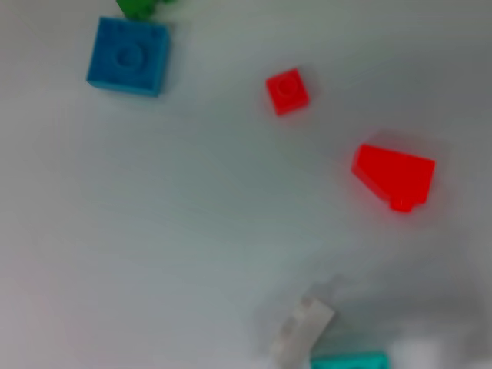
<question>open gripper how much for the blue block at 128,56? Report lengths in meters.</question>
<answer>0.034 m, roughly.</answer>
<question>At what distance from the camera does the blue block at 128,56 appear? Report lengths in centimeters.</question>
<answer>Its depth is about 21.9 cm.</answer>
